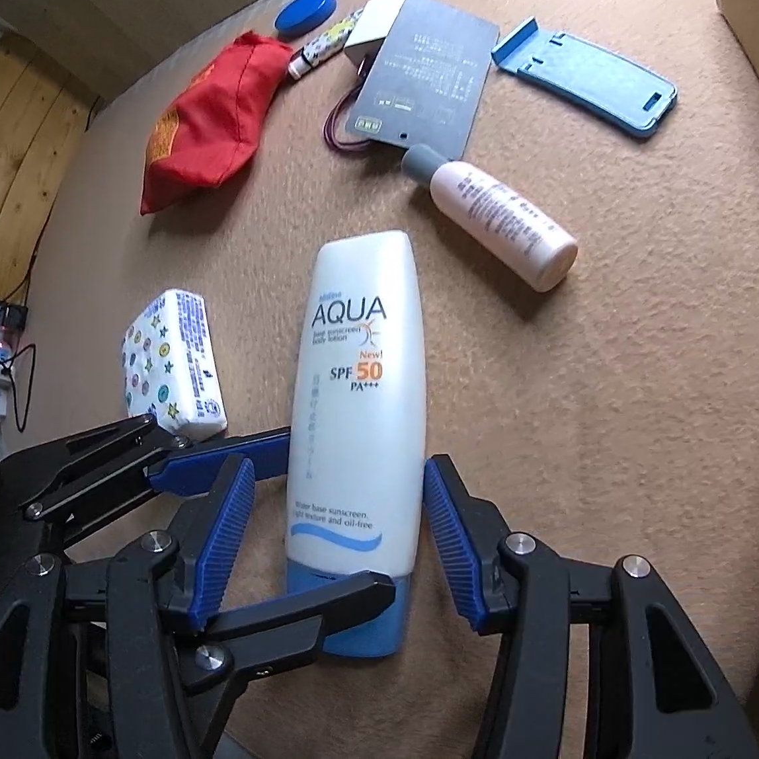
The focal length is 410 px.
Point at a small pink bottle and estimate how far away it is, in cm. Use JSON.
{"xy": [483, 205], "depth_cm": 11.4}
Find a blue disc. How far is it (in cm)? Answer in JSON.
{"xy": [314, 8], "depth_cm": 20.8}
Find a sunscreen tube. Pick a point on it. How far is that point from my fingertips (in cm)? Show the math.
Where the fingertips would meet: pixel (339, 470), depth: about 12.9 cm
Sunscreen tube: pixel (358, 423), depth: about 11.7 cm
Forward = object depth - fingertip depth = 11.7 - 12.9 = -1.2 cm
Right of the fingertips: about 0.6 cm
Down from the fingertips: about -1.7 cm
Distance = sqrt(forward^2 + right^2 + down^2) = sqrt((-1.2)^2 + 0.6^2 + (-1.7)^2) = 2.2 cm
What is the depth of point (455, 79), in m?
0.142
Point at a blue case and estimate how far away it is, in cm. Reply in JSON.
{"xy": [611, 86], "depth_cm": 10.4}
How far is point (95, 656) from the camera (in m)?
0.065
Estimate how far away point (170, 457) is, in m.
0.134
